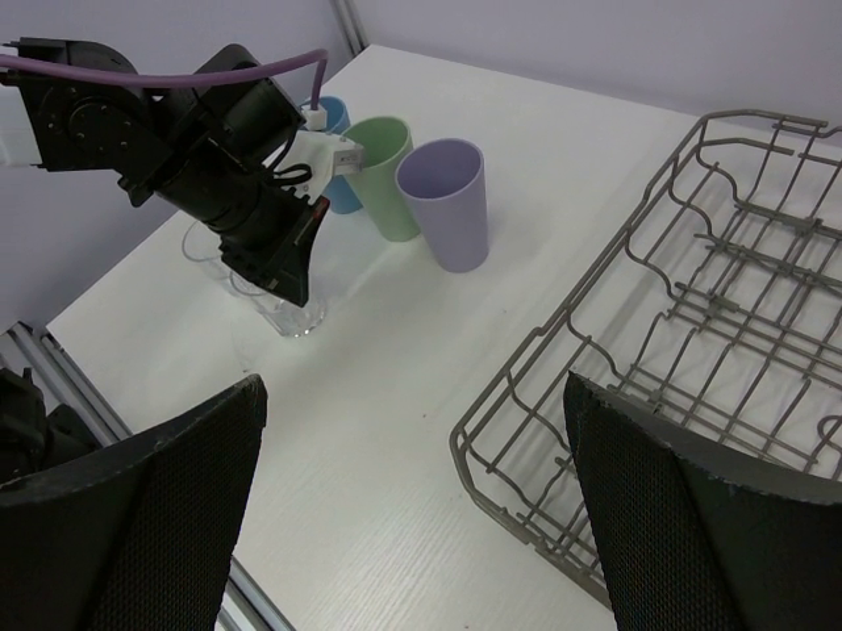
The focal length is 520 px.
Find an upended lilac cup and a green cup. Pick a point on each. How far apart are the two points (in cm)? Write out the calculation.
Upended lilac cup: pixel (440, 178), depth: about 54.4 cm
Green cup: pixel (384, 137), depth: about 58.0 cm
Gap across the image: about 8.3 cm
Depth gap = 58.0 - 54.4 = 3.6 cm
Straight-line distance = sqrt(gap across the image^2 + depth gap^2) = sqrt(8.3^2 + 3.6^2) = 9.0 cm
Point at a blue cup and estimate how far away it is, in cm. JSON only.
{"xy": [344, 207], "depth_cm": 67.2}
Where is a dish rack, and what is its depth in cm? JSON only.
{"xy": [705, 314], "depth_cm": 47.1}
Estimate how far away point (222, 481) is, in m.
0.117
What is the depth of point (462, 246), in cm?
53.5
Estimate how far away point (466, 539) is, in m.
0.423
